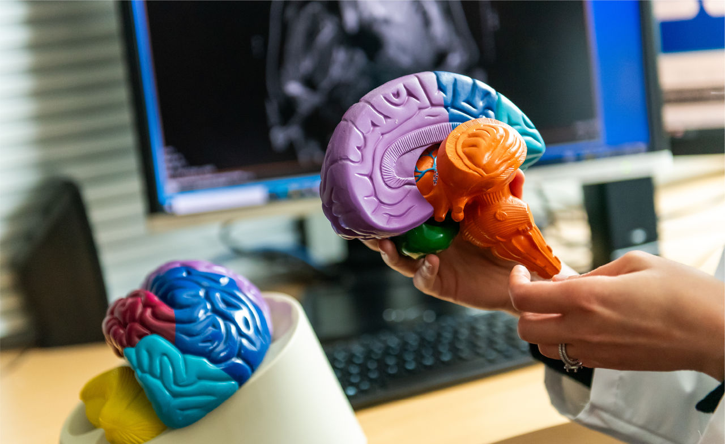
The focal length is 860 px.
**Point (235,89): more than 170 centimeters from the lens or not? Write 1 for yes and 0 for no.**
0

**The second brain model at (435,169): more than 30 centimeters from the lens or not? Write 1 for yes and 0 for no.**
1

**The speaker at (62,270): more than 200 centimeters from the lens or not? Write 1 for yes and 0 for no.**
0

